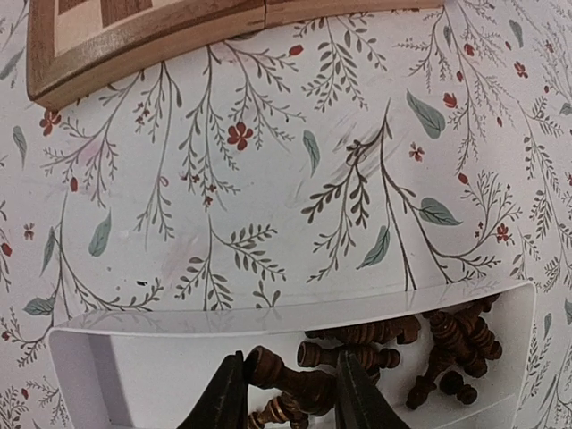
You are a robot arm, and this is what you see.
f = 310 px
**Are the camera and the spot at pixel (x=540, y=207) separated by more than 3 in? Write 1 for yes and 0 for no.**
1

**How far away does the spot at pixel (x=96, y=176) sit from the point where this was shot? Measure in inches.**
approximately 5.7 in

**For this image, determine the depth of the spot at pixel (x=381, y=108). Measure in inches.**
approximately 6.5 in

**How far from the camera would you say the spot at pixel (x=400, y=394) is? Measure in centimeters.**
approximately 15.7 cm

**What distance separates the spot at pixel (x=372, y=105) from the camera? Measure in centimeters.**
approximately 16.6 cm

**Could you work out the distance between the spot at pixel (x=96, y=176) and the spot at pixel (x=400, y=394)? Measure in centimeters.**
approximately 22.1 cm

